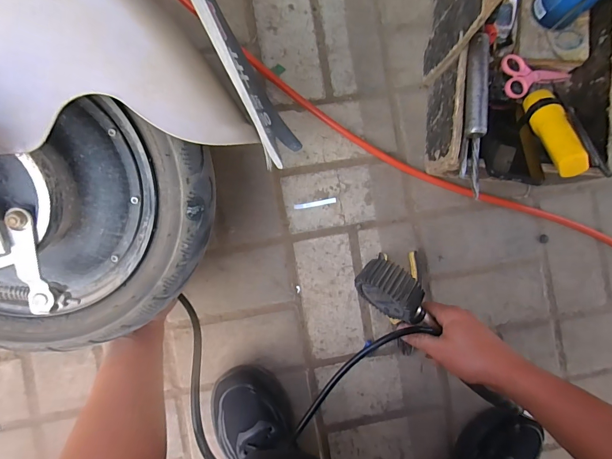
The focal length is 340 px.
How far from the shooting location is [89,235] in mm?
344

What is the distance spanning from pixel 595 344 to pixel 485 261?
0.216 meters

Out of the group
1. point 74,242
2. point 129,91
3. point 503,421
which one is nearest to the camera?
point 129,91

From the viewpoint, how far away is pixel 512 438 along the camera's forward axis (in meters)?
0.471

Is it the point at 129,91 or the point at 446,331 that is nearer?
the point at 129,91

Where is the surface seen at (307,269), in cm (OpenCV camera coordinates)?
(0.3, 6.1, 51.8)

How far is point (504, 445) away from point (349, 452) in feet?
0.722

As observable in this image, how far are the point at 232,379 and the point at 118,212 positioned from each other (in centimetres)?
27.6

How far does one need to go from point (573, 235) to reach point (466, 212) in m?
0.174

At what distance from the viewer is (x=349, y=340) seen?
519 mm

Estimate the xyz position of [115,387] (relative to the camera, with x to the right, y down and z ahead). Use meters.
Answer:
(-0.193, 0.160, 0.350)

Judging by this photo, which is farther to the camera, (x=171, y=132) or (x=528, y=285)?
(x=528, y=285)

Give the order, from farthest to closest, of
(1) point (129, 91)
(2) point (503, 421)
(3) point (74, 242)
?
(2) point (503, 421) > (3) point (74, 242) > (1) point (129, 91)

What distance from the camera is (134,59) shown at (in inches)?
10.90

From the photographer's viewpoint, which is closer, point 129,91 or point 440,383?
point 129,91

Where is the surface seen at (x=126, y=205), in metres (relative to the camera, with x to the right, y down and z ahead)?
(-0.181, -0.025, 0.348)

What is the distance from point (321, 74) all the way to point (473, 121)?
0.777ft

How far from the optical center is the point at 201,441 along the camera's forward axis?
12.38 inches

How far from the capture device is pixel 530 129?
0.455m

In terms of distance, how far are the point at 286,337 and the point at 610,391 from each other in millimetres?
516

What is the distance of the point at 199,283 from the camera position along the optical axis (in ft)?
1.665

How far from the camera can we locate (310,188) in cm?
51.7

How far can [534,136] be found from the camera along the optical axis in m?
0.447
